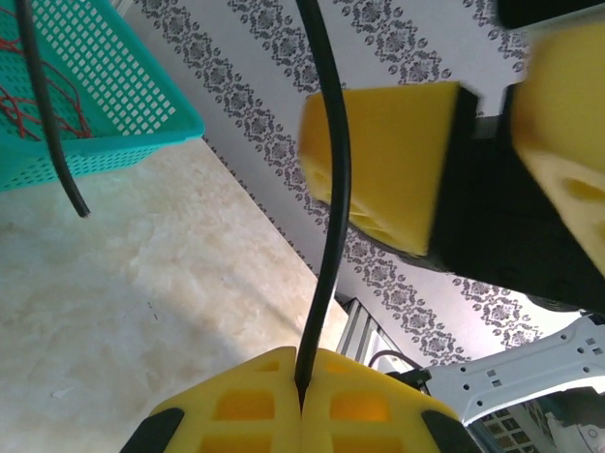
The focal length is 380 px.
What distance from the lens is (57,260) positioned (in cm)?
34.5

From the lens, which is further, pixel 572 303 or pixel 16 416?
pixel 16 416

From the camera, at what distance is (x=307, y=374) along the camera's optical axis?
75 mm

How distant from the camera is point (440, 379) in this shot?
15.51 inches

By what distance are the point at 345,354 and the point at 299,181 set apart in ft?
1.042

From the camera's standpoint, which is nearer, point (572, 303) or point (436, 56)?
point (572, 303)

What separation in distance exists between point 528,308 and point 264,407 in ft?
2.350

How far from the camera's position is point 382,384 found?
0.240 ft

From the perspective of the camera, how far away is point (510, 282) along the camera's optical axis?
0.121 m

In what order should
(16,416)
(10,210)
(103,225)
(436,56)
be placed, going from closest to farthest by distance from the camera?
(16,416), (10,210), (103,225), (436,56)

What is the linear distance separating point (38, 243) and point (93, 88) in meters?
0.246

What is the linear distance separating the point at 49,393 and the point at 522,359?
1.410 feet

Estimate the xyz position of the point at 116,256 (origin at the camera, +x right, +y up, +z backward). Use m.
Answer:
(-0.195, -0.031, -0.396)

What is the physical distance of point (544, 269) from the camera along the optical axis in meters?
0.114

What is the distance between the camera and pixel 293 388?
7.2 cm

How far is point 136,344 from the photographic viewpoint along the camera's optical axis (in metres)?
0.355

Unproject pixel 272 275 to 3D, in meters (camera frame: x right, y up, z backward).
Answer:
(-0.046, -0.075, -0.588)

